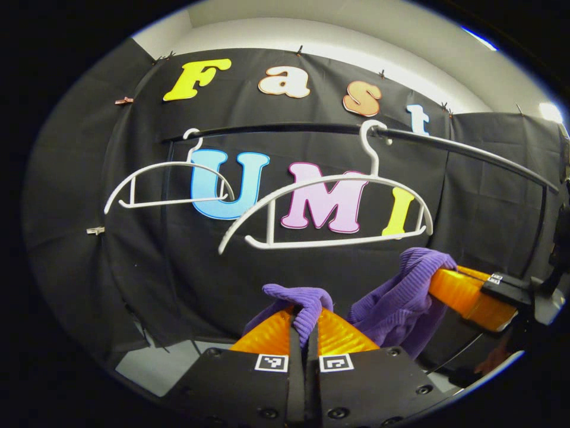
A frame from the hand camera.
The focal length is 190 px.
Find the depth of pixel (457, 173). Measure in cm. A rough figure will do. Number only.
77
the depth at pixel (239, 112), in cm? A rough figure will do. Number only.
68
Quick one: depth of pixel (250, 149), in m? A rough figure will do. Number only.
0.73
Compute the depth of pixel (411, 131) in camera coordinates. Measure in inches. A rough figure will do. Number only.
30
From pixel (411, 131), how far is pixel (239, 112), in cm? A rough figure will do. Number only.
88
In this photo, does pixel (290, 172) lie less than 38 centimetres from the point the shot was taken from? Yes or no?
No.
